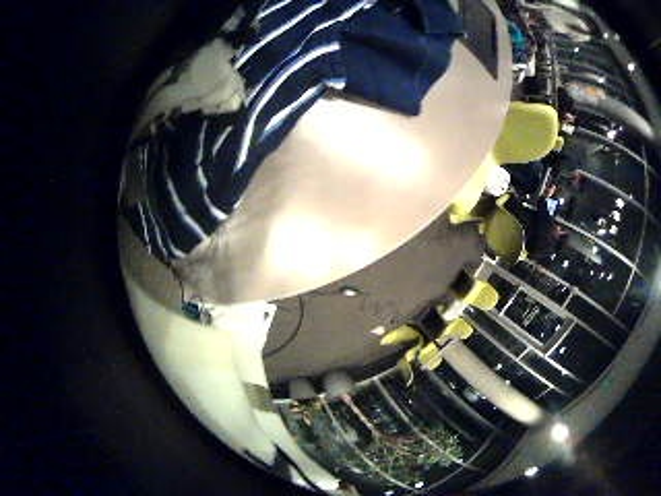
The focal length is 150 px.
What's the additional depth of the spot at pixel (500, 125) compared with the spot at pixel (339, 261)?
About 9 cm.

Does the spot at pixel (395, 311) lie beyond 320 cm of the camera? Answer yes or no.
No

The spot at pixel (476, 282) — depth?
I'd estimate 225 cm.

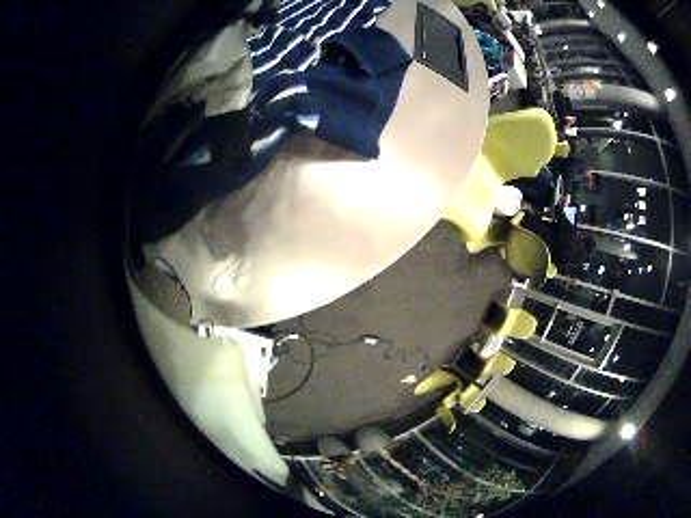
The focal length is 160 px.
What's the additional depth of the spot at pixel (463, 372) compared with the spot at pixel (372, 301)?
About 76 cm.

Does the spot at pixel (489, 244) lie beyond 220 cm of the camera? Answer yes or no.
No

The spot at pixel (538, 311) — depth?
I'd estimate 345 cm.

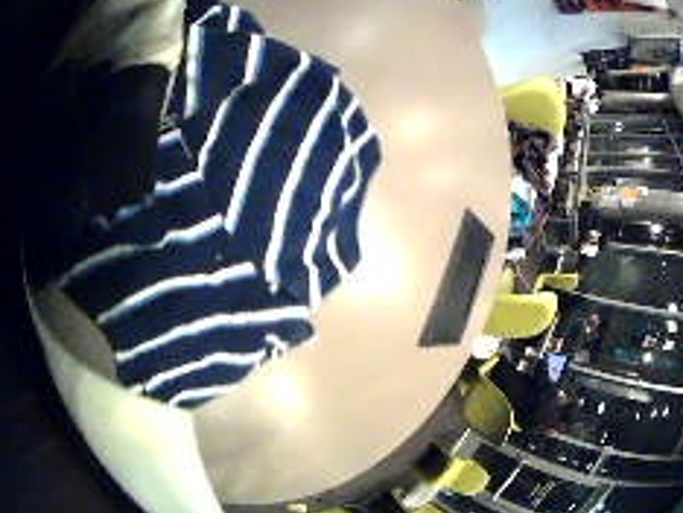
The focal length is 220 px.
Does the spot at pixel (439, 150) lie beyond 10 cm of the camera? Answer yes or no.
Yes

The spot at pixel (299, 389) — depth?
I'd estimate 23 cm.

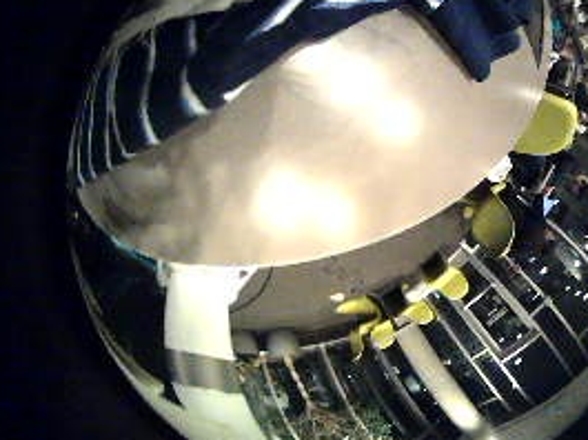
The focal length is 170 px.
Does the spot at pixel (482, 203) lie beyond 30 cm of the camera? Answer yes or no.
Yes

The spot at pixel (378, 132) — depth?
I'd estimate 8 cm.

